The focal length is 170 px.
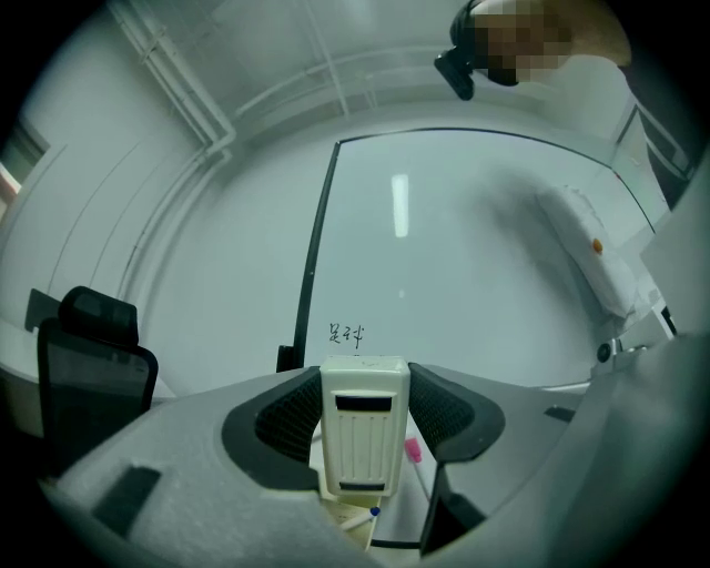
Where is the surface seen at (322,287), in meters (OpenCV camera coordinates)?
(-0.055, 0.006, 0.248)

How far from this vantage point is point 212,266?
91.3cm

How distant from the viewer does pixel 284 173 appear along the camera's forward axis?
1.10 m

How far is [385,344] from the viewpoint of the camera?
199mm

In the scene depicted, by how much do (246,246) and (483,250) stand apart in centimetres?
107.1

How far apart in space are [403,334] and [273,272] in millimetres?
694

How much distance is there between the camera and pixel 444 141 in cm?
32.3

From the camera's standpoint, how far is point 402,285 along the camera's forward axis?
0.22 meters

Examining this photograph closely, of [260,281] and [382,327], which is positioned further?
[260,281]

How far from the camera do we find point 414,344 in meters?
0.19

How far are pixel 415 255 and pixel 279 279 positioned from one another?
2.072 feet

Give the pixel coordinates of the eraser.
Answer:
[362, 427]

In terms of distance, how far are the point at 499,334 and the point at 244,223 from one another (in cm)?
133.1

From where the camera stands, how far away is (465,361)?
0.17 meters

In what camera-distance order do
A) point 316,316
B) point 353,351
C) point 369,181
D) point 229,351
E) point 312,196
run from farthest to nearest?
point 312,196 > point 229,351 > point 369,181 > point 316,316 > point 353,351

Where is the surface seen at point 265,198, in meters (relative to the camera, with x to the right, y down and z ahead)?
(-0.663, -0.610, 1.024)

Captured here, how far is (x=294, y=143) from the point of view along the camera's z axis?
4.466 feet

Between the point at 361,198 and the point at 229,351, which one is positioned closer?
the point at 361,198
